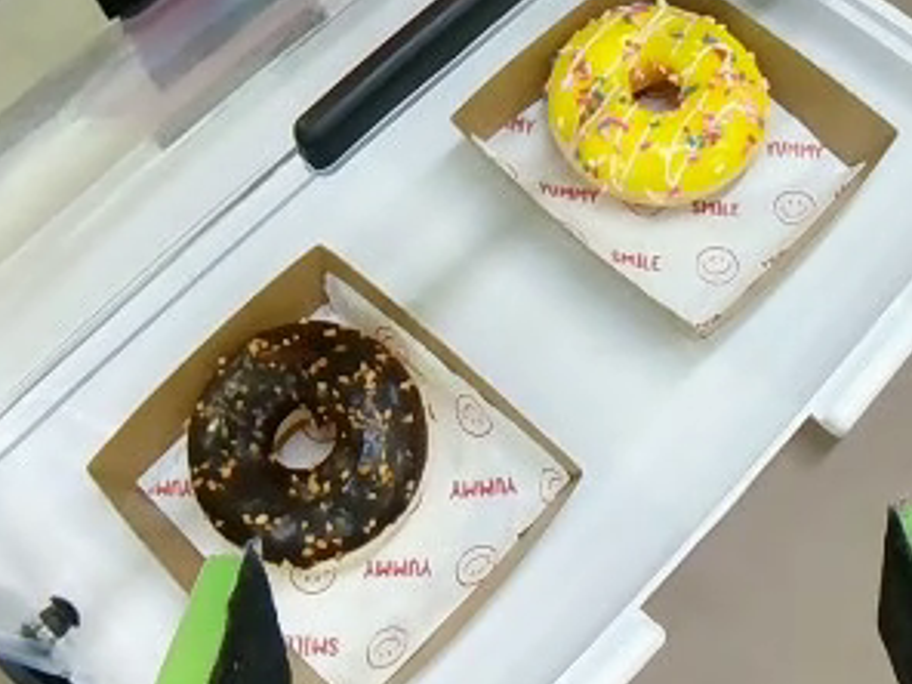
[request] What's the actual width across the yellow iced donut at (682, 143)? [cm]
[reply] approx. 9.1 cm
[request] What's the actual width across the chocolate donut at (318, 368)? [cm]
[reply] approx. 9.3 cm
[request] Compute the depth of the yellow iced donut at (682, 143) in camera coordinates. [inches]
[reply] approx. 17.8 in
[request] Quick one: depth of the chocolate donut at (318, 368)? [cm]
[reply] approx. 40.9 cm
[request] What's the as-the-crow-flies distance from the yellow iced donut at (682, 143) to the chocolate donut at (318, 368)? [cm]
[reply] approx. 17.1 cm
